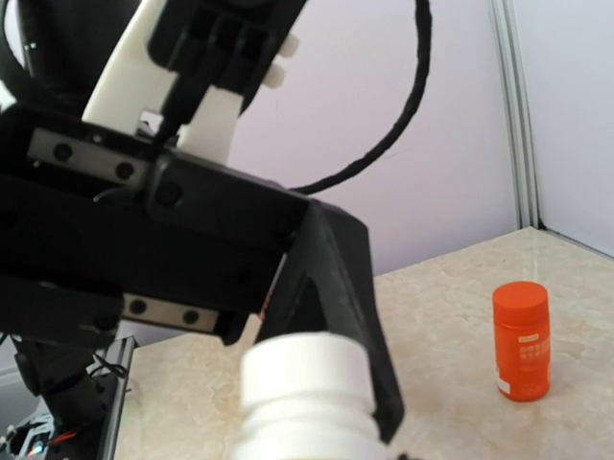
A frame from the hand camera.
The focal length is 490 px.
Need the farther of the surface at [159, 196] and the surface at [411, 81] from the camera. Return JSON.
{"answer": "surface at [411, 81]"}
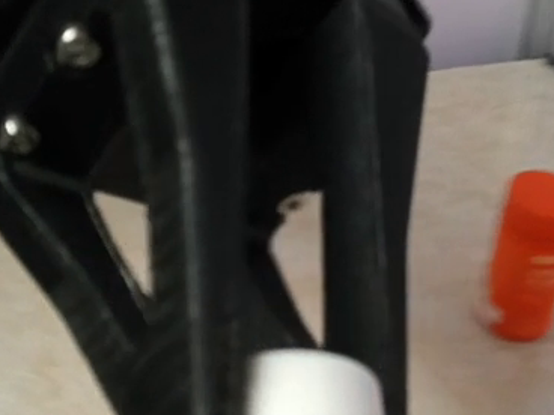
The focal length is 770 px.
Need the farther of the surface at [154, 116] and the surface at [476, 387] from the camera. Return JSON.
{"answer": "surface at [476, 387]"}
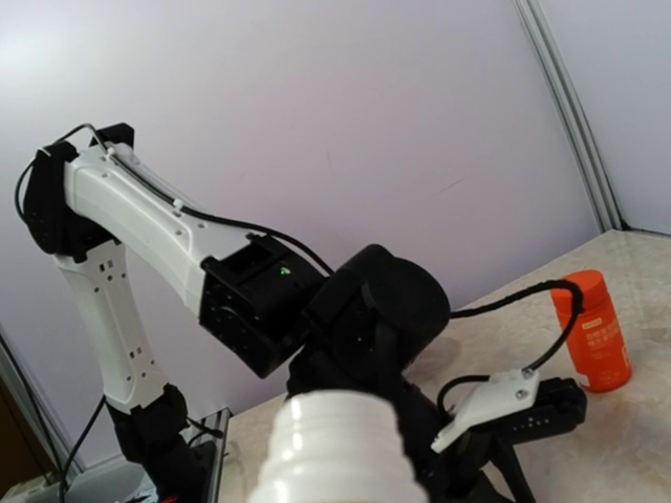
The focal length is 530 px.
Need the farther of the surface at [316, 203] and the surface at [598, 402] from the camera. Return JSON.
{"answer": "surface at [316, 203]"}
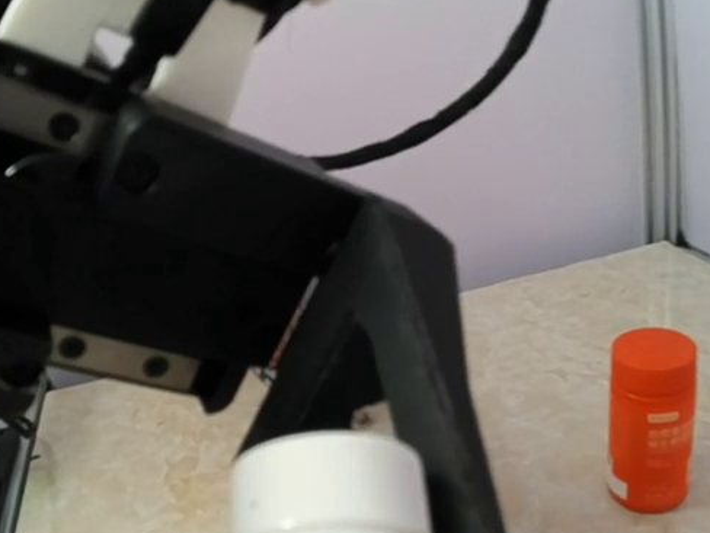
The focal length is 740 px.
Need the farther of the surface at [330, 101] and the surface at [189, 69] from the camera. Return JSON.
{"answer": "surface at [330, 101]"}
